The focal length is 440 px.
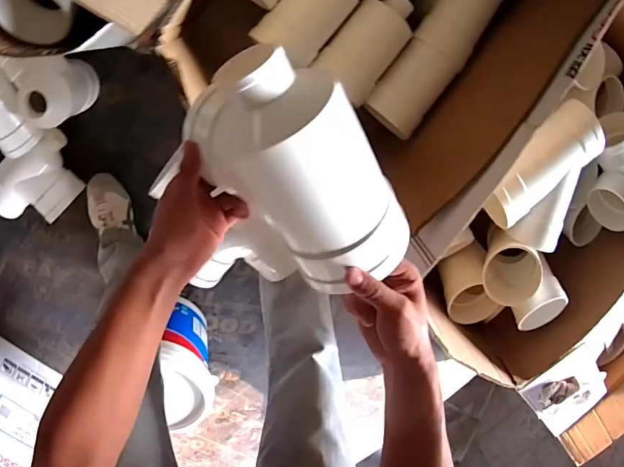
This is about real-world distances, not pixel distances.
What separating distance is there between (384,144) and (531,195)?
0.999 ft

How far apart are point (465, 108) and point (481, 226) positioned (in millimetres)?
337

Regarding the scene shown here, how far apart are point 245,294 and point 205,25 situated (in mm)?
651

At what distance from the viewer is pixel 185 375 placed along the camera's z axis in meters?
0.863

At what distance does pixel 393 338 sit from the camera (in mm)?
399

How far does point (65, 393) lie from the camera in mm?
344

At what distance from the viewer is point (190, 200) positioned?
0.419m

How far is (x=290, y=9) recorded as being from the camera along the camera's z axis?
2.149ft

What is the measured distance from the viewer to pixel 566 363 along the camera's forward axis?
0.806 m

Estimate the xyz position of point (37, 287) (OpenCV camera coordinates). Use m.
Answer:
(-0.693, 0.154, 0.975)

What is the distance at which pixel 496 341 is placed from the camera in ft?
3.011

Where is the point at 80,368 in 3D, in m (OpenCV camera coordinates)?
(-0.208, 0.132, 0.359)

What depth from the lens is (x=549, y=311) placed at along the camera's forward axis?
784 millimetres

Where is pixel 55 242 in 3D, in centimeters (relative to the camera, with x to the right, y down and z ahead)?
(-60.8, 3.1, 93.2)

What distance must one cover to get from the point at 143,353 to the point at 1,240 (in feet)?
2.595

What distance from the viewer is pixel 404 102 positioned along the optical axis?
2.455 ft
